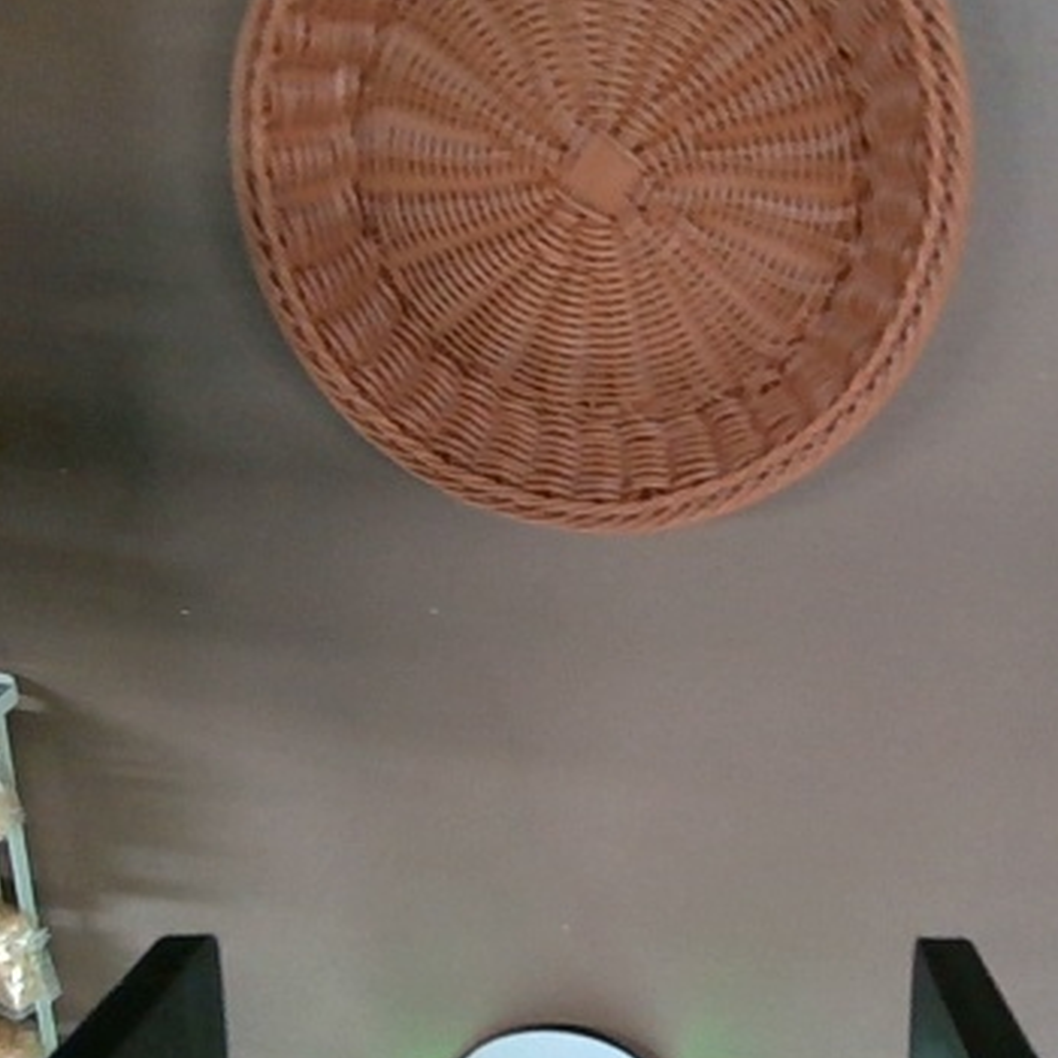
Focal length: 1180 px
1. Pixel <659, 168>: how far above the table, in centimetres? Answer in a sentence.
It's 1.5 centimetres up.
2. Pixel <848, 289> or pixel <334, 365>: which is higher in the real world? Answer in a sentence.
Pixel <334, 365> is higher.
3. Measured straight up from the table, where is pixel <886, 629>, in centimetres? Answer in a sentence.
It's 0.0 centimetres up.
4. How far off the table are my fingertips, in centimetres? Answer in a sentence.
The drop is 40.8 centimetres.
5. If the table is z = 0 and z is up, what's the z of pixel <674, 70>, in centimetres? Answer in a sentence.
It's 1.6 centimetres up.
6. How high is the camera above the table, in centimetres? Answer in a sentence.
It's 53.2 centimetres up.
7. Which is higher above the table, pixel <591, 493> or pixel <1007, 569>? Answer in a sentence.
It's pixel <591, 493>.
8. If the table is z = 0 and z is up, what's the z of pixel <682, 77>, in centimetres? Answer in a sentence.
It's 1.6 centimetres up.
